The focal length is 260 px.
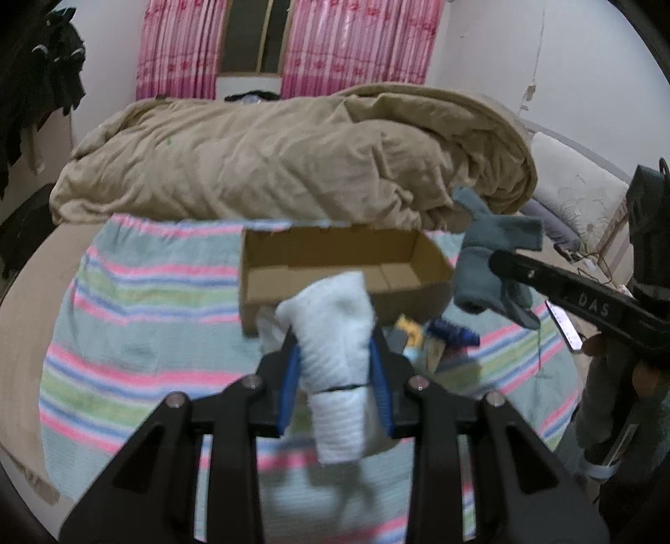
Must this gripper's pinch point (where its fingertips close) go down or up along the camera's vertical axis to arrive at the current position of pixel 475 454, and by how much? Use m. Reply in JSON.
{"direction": "down", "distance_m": 0.020}

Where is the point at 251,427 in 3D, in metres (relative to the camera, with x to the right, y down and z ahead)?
(-0.024, 0.045, 0.062)

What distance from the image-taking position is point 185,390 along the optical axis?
18.9 centimetres

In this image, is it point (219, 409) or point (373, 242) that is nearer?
point (219, 409)

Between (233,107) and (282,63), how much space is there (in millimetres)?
2150

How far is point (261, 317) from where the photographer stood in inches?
8.53

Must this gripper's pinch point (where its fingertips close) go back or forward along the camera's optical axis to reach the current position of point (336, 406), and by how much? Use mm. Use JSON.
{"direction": "back", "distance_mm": 30}

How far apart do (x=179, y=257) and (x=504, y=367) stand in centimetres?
48.5

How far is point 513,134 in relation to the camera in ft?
1.27

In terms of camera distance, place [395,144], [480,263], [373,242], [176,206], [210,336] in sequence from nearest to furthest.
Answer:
[480,263], [210,336], [373,242], [176,206], [395,144]

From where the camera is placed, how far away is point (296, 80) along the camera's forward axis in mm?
2013

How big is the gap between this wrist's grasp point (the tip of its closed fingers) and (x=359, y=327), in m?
0.02

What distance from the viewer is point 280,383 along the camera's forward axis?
7.9 cm

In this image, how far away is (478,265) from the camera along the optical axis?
17.3cm

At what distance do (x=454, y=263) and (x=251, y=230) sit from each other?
0.36 metres

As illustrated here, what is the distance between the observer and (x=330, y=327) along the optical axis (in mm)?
110

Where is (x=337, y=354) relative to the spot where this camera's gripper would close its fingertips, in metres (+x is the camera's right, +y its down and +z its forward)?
(0.002, 0.001, -0.024)

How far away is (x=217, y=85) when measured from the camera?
191.6cm

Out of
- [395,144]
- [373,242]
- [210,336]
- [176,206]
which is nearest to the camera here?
[210,336]

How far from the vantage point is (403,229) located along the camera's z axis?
36.5 cm

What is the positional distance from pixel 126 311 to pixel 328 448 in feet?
1.05

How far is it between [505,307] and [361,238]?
23.2 centimetres

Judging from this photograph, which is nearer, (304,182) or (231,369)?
(231,369)

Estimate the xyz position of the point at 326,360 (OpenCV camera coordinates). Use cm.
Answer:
(-0.3, 3.8, 10.6)

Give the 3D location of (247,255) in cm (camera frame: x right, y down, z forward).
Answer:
(-10.6, -1.9, 30.5)

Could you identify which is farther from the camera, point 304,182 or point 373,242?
point 304,182

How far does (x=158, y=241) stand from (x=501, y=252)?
43.3 cm
